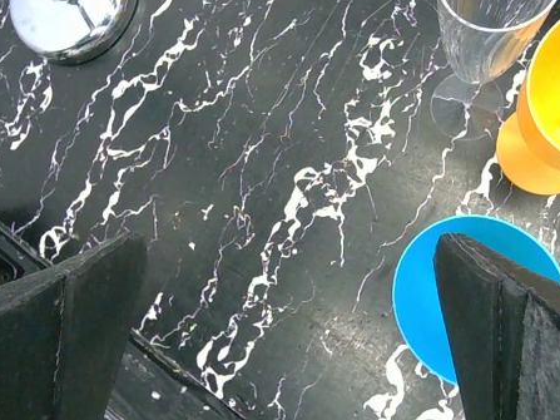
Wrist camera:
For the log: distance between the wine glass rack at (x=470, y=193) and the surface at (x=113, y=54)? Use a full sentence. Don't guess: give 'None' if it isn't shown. None
Say how far the surface at (x=338, y=241) is from the black marbled table at (x=292, y=68). Use a full sentence. Don't guess: give 'None' if it isn't shown. The estimated distance from the black marbled table at (x=292, y=68) to the surface at (x=338, y=241) is 16.3 cm.
